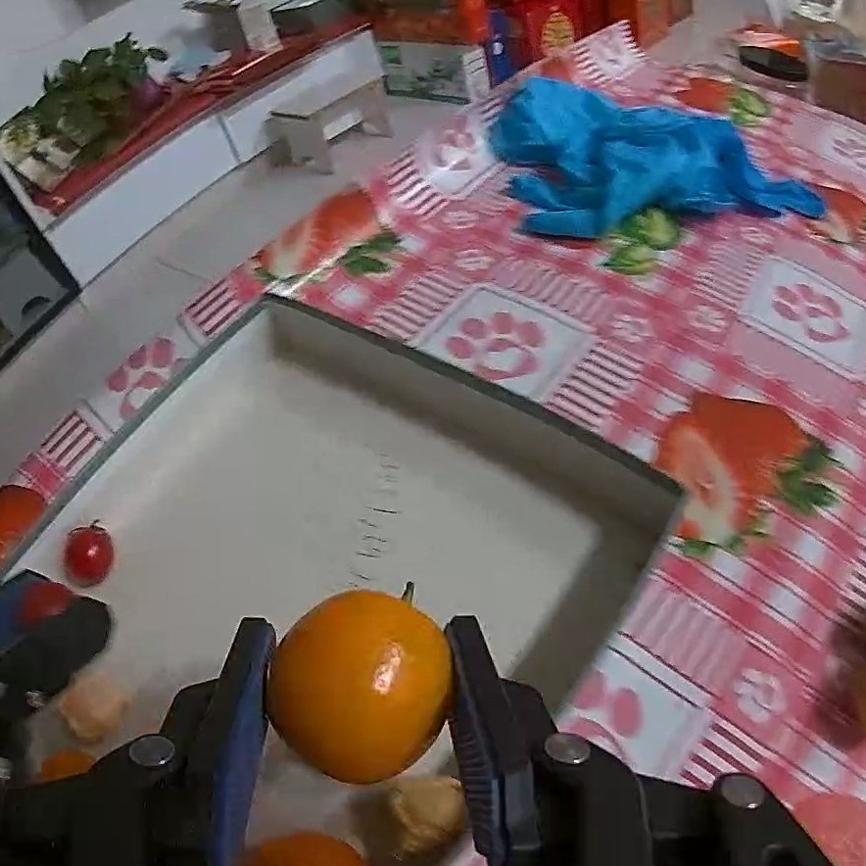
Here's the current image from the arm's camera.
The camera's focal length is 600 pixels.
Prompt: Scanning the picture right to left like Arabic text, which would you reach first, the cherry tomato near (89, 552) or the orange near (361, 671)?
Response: The orange

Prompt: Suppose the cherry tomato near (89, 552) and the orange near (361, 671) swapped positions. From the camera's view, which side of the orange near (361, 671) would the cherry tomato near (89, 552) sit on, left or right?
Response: Right

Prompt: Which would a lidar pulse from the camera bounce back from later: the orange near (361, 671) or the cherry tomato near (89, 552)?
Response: The cherry tomato

